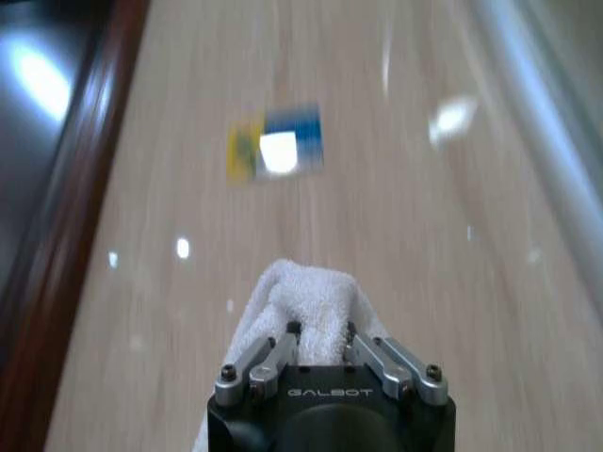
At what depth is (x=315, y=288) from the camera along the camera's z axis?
20.2 centimetres

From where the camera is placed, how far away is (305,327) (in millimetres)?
192

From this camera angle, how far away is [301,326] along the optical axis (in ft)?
0.64

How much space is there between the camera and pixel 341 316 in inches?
7.57

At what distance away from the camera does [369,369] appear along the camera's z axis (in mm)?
150

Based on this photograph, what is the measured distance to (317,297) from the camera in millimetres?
198
